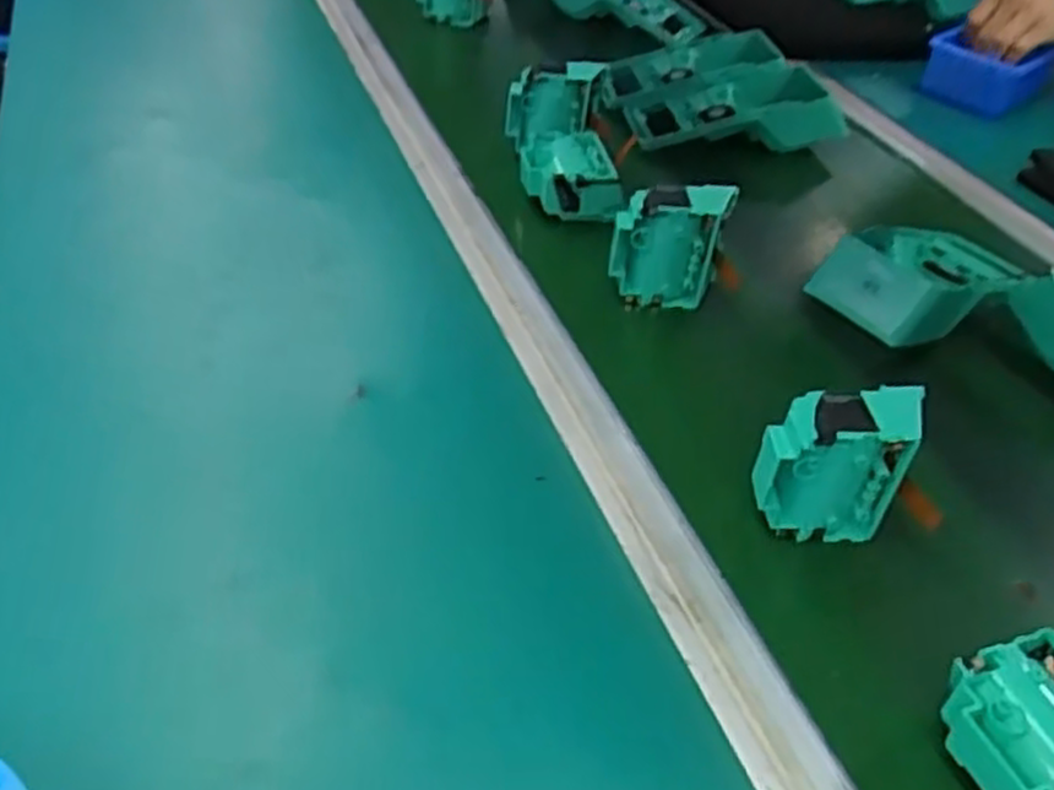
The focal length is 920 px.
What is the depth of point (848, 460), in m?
0.442
